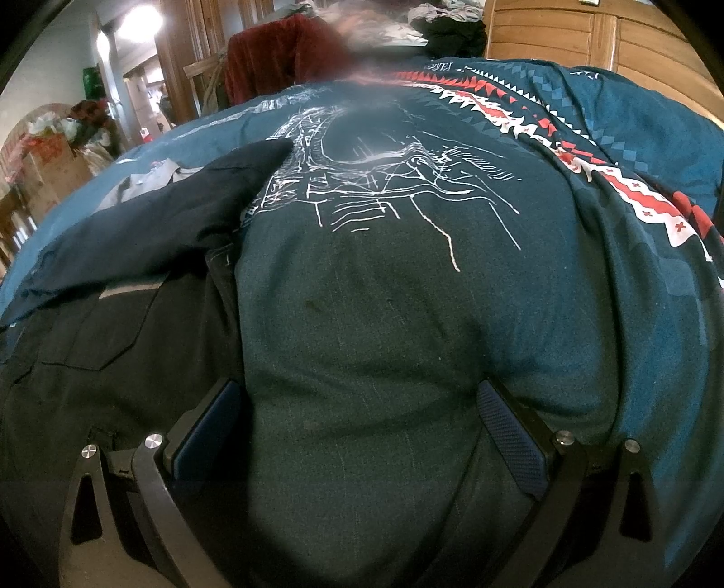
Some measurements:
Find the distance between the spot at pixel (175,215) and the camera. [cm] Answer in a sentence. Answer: The spot at pixel (175,215) appears at a camera distance of 16.3 centimetres.
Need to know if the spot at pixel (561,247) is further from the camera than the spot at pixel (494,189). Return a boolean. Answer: false
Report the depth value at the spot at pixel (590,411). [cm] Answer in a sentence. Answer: The estimated depth of the spot at pixel (590,411) from the camera is 7.7 centimetres.
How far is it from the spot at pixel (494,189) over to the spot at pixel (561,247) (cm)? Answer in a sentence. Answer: Taking depth into account, the spot at pixel (494,189) and the spot at pixel (561,247) are 5.2 centimetres apart.
